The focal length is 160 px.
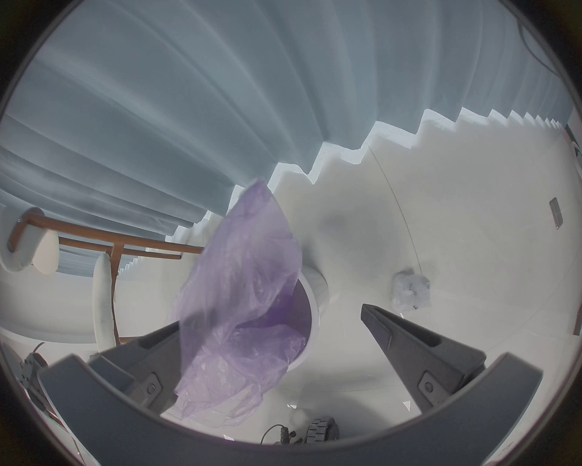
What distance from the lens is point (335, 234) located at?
0.443 meters

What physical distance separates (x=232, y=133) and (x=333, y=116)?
0.265m

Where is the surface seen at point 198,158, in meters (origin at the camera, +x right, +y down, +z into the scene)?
(-0.300, -0.246, 0.440)

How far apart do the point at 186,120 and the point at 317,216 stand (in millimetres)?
430

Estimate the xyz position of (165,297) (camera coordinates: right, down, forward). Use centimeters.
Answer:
(-74.6, 38.1, 75.0)

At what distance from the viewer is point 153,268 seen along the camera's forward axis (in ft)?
2.879

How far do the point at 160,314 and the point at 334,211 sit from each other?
1183mm

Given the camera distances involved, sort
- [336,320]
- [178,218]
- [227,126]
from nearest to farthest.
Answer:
[227,126], [336,320], [178,218]

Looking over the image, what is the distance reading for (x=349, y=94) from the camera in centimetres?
24.8

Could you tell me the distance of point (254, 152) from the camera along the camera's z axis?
440mm

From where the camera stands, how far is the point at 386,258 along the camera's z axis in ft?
1.209

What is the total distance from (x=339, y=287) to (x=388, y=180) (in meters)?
0.338

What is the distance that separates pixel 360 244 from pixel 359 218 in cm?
7.3

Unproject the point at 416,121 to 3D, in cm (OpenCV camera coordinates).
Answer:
(36.1, -32.1, 30.9)

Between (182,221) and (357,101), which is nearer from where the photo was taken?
(357,101)

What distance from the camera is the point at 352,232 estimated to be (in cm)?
42.2

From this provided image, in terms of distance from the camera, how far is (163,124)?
230 mm

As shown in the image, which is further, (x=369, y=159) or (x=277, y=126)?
(x=369, y=159)

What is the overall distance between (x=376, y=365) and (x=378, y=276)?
0.254 metres

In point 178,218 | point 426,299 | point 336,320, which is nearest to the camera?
point 426,299

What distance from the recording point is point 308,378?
0.383 m

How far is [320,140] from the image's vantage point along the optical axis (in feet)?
1.441
